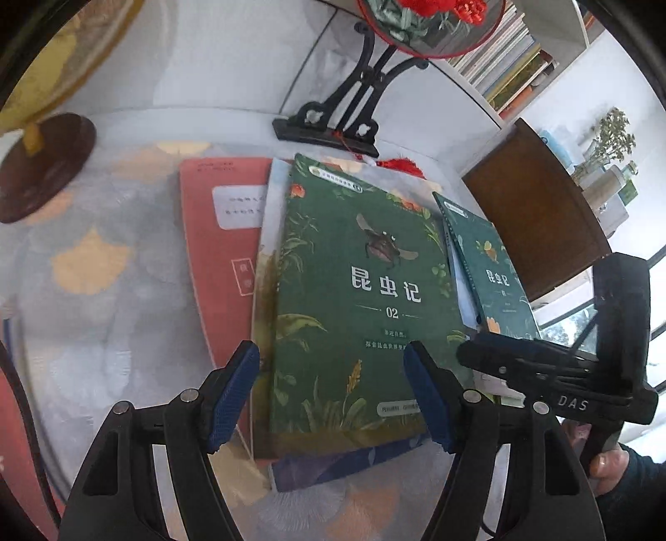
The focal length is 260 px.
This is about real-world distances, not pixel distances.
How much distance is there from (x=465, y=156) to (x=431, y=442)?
1.969 ft

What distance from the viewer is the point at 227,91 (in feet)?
0.751

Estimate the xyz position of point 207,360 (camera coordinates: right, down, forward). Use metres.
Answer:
(-0.065, 0.044, 0.121)

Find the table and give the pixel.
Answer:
(104,333)

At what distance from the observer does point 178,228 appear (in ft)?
0.483

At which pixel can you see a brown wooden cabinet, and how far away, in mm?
(537, 221), 434 mm

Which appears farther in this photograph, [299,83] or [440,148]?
[440,148]

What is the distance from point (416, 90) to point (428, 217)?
0.747ft

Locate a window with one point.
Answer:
(657, 316)

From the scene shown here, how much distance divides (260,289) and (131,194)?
12.8cm

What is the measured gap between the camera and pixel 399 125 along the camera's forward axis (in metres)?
0.374

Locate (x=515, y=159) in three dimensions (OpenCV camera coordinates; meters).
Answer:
(0.448, -0.286, 0.451)

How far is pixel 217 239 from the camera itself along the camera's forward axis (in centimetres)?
15.1

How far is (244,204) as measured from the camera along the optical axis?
17.3 cm

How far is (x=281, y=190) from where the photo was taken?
0.624 ft

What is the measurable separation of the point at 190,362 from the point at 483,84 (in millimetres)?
640

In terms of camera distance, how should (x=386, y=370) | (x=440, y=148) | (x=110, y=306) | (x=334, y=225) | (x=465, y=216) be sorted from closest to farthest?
(x=110, y=306) → (x=386, y=370) → (x=334, y=225) → (x=465, y=216) → (x=440, y=148)

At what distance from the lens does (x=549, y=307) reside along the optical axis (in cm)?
130.9

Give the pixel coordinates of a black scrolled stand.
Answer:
[337, 121]

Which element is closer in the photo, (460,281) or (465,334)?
(465,334)

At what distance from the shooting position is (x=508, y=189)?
48.6cm
